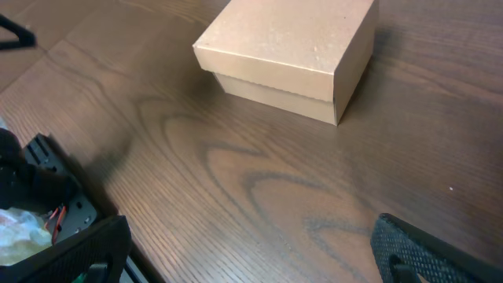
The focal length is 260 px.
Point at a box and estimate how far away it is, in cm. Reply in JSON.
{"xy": [284, 49], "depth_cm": 28.4}
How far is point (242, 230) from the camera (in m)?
0.308
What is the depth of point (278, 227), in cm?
29.7
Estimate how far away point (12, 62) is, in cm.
80.8
